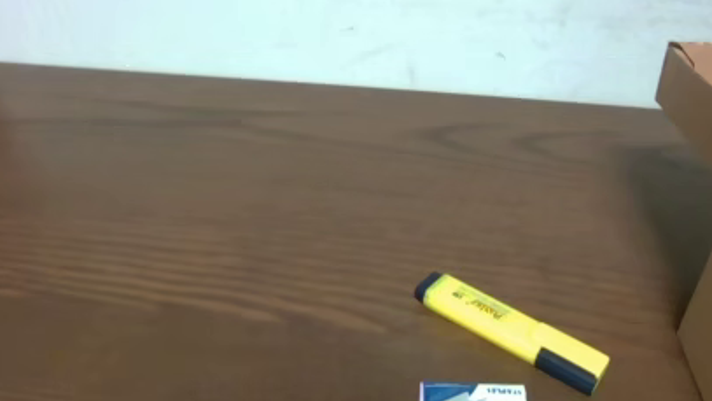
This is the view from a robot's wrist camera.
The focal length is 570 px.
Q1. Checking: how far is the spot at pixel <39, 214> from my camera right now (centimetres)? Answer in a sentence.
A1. The estimated depth of the spot at pixel <39, 214> from the camera is 43.7 centimetres.

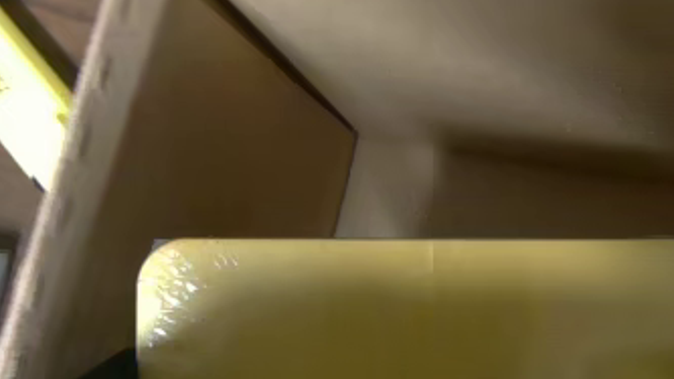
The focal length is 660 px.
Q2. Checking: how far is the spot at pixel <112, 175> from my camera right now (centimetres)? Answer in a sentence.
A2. The estimated depth of the spot at pixel <112, 175> from the camera is 9.7 centimetres.

